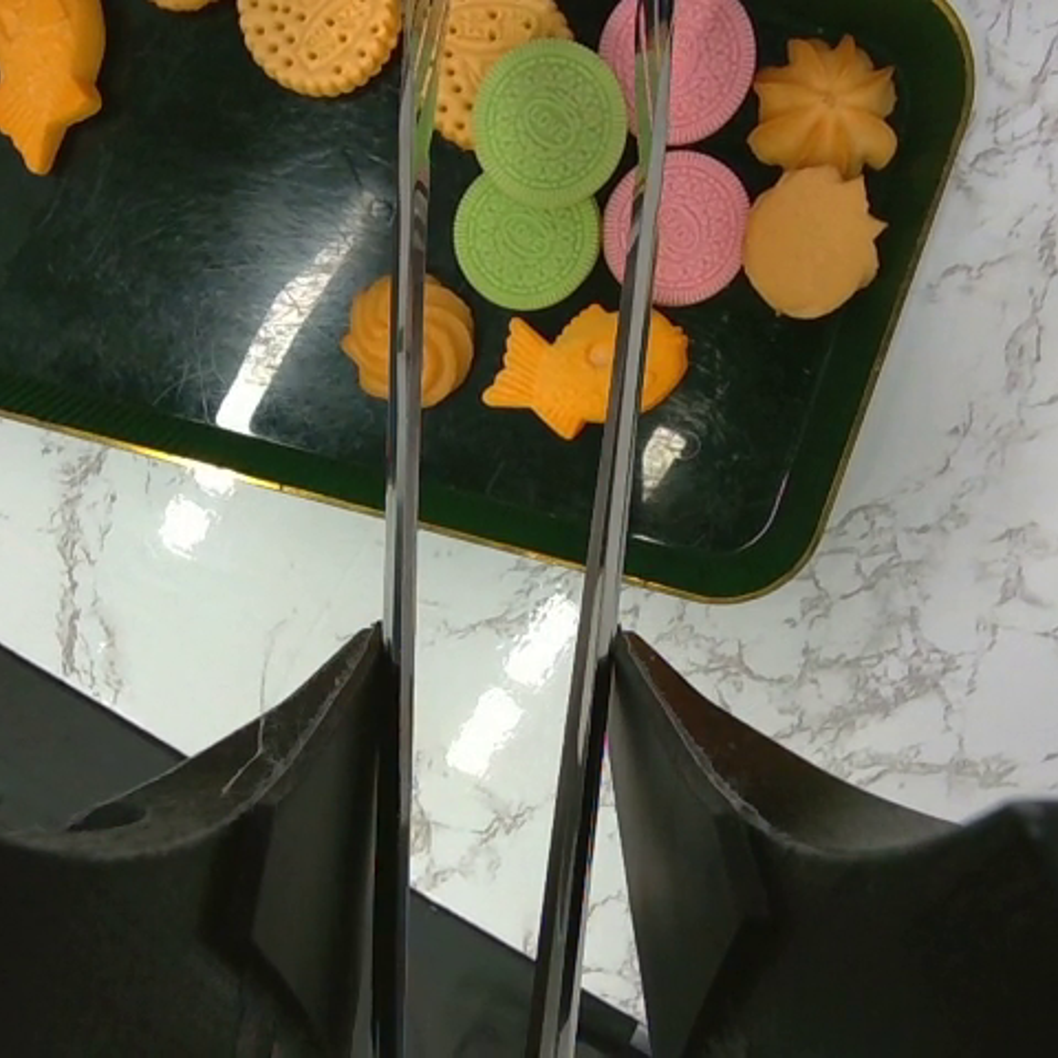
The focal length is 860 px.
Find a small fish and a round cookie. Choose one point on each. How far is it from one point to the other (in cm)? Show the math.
Small fish: pixel (42, 42), depth ≈ 25.1 cm
Round cookie: pixel (523, 254), depth ≈ 26.0 cm
Difference in the image plane ≈ 15.4 cm
Depth difference = 26.0 − 25.1 = 0.9 cm
Total distance = √(difference in the image plane² + depth difference²) = √(15.4² + 0.9²) = 15.4 cm
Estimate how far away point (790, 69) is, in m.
0.245
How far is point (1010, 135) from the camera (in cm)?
25.4
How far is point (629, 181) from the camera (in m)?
0.254
